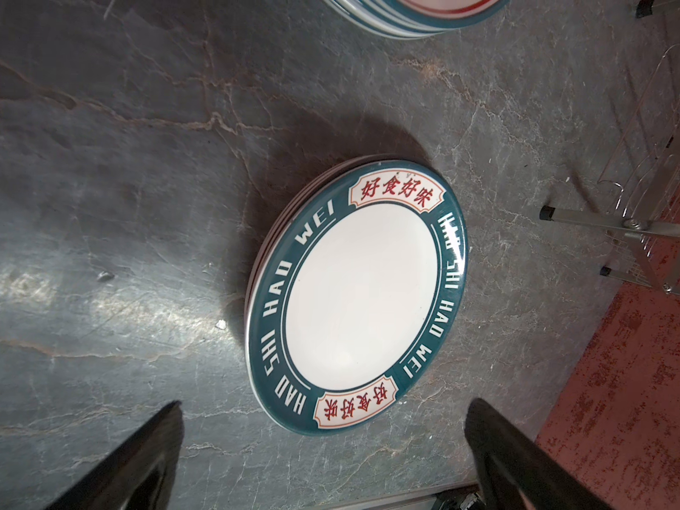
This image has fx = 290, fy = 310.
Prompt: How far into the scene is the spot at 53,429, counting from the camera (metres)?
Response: The depth is 0.140m.

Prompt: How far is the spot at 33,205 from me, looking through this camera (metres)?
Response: It's about 0.113m away.

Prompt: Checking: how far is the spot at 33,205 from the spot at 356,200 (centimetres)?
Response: 14.9cm or so.

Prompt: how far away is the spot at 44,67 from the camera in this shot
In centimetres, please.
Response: 10.3cm from the camera.

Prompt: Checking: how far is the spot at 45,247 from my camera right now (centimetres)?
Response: The depth is 11.9cm.

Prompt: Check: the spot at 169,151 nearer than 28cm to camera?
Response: Yes

